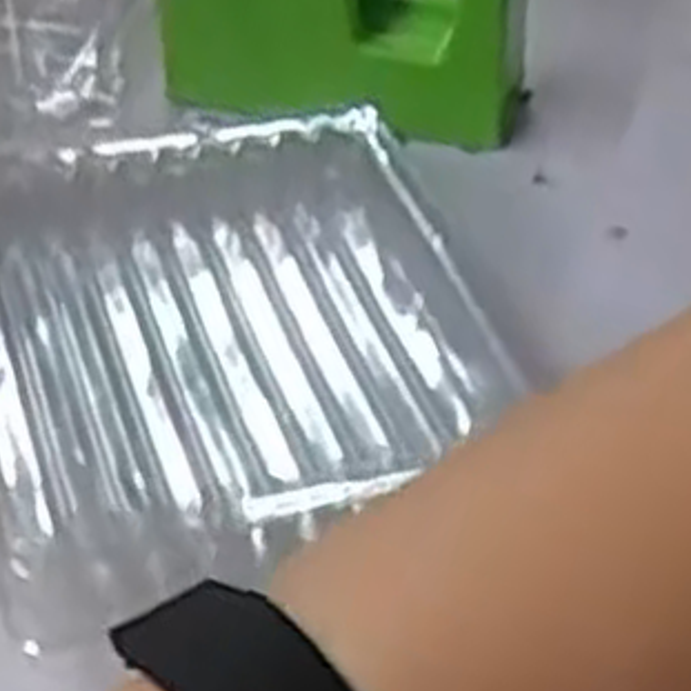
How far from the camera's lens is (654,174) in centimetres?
60.7

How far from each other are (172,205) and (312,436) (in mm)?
109

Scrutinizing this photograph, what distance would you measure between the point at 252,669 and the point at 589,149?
1.256 ft

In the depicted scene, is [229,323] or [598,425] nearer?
[598,425]

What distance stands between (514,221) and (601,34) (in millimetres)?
139

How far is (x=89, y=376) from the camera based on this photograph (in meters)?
0.492

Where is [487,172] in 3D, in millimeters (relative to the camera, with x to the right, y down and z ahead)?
(51, -62, 614)

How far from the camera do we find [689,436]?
0.957 ft

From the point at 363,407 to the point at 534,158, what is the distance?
0.592 ft

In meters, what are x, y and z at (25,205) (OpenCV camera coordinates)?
(-0.098, -0.043, 0.524)

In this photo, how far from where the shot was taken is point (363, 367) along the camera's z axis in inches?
19.01

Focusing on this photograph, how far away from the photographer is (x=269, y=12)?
1.985 feet

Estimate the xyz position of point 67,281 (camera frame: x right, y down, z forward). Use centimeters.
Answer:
(-8.3, -1.9, 51.1)

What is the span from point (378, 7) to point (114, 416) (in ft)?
0.693

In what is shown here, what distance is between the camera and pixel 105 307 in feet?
1.664

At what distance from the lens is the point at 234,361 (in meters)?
0.489

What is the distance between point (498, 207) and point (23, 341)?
7.25 inches

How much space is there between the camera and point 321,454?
0.469m

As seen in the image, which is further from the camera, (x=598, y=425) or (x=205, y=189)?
(x=205, y=189)

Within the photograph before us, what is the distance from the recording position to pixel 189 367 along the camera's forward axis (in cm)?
49.0
